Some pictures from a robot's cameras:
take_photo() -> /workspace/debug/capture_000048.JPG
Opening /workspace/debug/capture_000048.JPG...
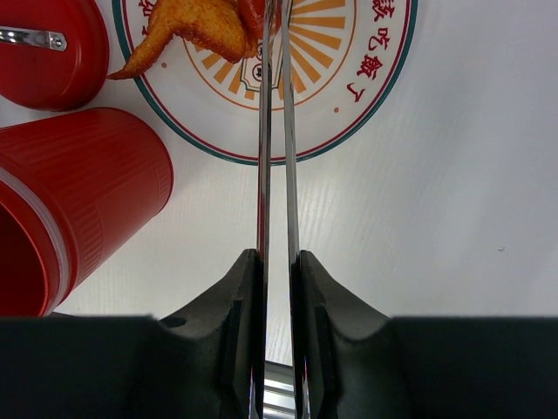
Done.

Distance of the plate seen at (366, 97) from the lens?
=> Approx. 9.4 inches.
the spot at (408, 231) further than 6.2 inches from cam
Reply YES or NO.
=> YES.
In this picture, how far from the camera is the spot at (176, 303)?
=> Approx. 14.0 inches.
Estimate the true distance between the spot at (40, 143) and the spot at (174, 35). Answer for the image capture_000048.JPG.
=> Approx. 4.7 inches.
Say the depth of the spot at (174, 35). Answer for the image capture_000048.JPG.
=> Approx. 9.6 inches.
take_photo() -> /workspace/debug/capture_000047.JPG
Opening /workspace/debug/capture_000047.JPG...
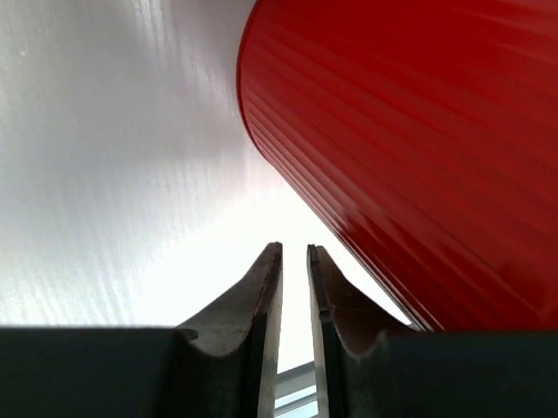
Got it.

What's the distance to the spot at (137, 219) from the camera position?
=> Approx. 6.9 inches.
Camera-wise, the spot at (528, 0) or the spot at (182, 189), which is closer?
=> The spot at (528, 0).
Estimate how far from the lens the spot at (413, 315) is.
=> Approx. 3.7 inches.
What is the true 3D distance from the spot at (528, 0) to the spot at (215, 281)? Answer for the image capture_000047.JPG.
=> Approx. 6.7 inches.
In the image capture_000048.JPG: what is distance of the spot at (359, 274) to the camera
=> Approx. 12.5 inches.
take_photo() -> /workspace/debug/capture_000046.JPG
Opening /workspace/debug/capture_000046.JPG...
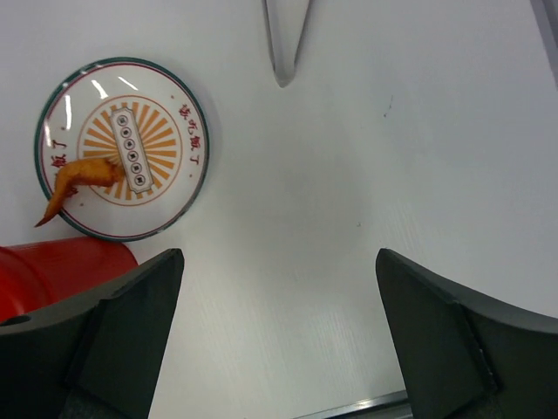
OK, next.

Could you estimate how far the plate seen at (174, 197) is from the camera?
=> Approx. 14.9 inches.
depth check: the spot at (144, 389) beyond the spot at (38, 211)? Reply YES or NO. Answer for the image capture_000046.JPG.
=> NO.
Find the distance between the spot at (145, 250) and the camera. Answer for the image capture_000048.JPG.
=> Approx. 13.1 inches.
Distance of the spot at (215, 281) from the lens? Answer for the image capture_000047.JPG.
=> Approx. 8.3 inches.
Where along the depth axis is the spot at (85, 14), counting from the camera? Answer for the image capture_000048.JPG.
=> Approx. 9.4 inches.
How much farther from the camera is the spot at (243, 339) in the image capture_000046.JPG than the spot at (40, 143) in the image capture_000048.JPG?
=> 7.7 inches.
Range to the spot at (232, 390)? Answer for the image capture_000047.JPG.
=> Approx. 2.0 inches.
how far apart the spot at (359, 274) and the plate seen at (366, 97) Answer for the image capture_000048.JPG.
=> Approx. 6.3 inches.
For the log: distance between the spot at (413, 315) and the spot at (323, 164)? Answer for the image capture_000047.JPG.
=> Approx. 1.7 inches.
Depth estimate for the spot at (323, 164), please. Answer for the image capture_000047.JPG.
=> Approx. 4.4 inches.
